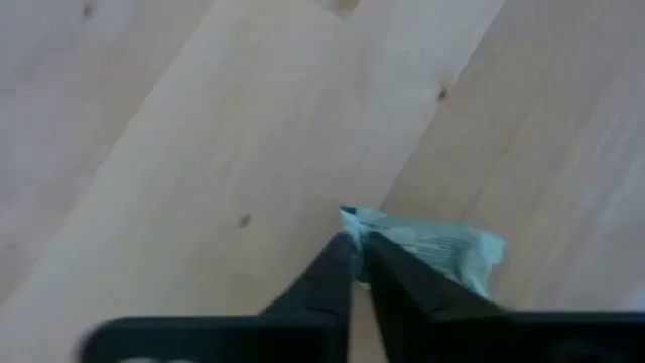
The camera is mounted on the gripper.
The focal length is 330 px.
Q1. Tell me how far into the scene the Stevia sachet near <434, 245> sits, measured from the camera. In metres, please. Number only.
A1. 0.104

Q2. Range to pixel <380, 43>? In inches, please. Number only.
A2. 4.8

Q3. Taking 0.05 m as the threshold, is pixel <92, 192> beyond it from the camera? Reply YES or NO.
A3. YES

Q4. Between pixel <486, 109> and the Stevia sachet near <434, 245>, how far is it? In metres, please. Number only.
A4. 0.054

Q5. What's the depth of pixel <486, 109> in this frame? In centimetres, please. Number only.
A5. 11.8

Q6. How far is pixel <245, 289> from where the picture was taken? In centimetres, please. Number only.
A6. 11.0

